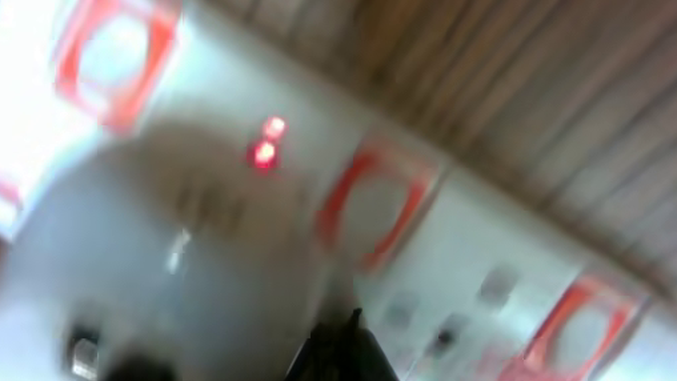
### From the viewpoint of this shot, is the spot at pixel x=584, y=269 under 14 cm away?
Yes

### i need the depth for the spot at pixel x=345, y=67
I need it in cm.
9.4

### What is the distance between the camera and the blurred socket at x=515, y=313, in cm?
8.9

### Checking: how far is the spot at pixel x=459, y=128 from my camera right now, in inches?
3.8

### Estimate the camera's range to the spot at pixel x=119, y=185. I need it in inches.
2.4

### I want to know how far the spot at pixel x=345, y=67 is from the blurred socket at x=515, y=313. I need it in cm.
6.4

